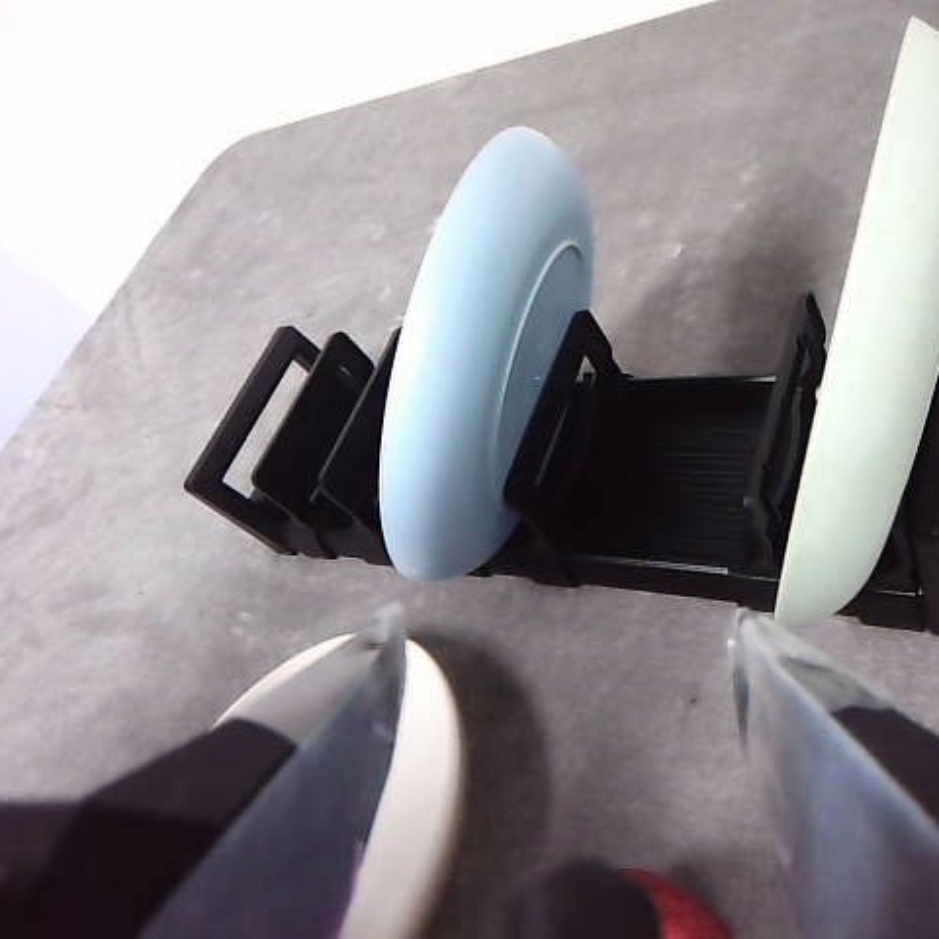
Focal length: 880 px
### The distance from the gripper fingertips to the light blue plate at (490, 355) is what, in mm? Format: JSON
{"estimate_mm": 192}

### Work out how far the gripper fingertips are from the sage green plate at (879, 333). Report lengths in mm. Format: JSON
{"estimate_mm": 124}

